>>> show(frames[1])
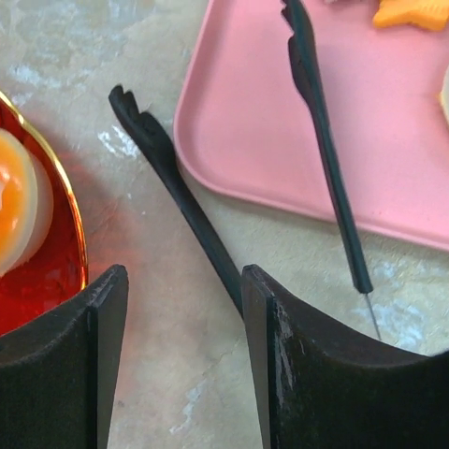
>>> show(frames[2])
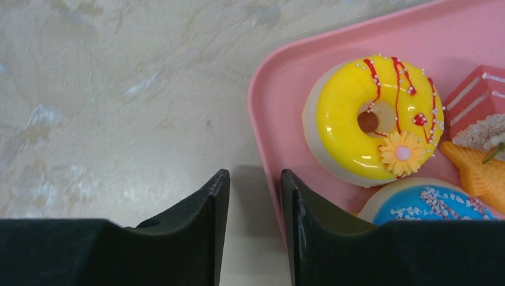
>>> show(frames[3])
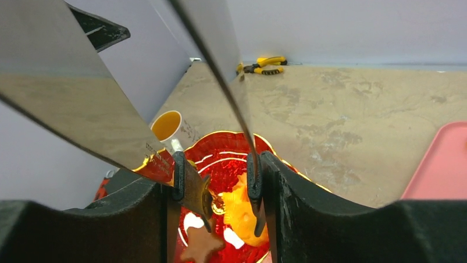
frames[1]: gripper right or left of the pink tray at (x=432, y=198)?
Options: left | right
left
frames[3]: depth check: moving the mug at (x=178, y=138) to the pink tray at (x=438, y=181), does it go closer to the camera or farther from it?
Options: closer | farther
closer
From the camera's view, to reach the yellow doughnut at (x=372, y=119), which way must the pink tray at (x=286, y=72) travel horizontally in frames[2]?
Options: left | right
right
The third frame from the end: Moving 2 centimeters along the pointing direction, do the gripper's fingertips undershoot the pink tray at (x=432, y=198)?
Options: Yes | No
Yes
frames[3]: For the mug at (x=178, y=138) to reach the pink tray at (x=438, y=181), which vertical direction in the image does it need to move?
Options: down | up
down
